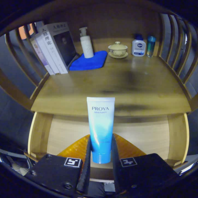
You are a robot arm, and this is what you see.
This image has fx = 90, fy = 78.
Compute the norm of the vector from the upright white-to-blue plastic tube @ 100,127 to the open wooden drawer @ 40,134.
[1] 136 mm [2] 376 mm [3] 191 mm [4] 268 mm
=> [4] 268 mm
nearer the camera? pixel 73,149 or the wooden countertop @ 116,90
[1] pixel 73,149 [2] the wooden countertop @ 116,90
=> [1] pixel 73,149
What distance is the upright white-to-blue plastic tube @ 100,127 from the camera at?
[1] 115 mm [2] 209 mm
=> [1] 115 mm
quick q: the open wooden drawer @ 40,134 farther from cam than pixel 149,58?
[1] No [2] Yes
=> [1] No
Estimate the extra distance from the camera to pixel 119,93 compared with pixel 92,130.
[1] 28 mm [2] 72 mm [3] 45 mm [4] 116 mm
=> [4] 116 mm
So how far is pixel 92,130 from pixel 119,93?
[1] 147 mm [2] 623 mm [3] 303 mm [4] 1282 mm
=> [1] 147 mm
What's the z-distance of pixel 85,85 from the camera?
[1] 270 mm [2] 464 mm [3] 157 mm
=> [1] 270 mm
